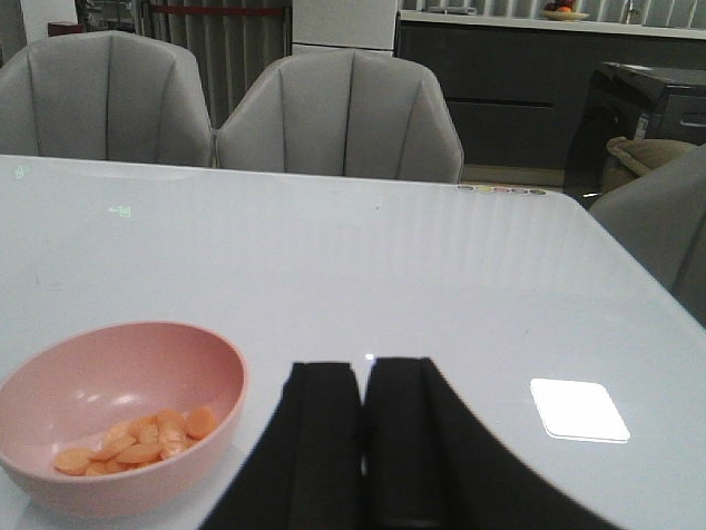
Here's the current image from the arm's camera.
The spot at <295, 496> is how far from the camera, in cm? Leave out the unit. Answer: 7.6
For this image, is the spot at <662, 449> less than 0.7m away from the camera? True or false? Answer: true
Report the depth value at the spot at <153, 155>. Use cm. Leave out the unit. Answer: 114.4
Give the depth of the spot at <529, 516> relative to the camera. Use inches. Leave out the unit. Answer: 2.7
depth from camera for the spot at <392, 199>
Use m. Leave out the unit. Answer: 0.806
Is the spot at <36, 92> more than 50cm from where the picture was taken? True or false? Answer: true
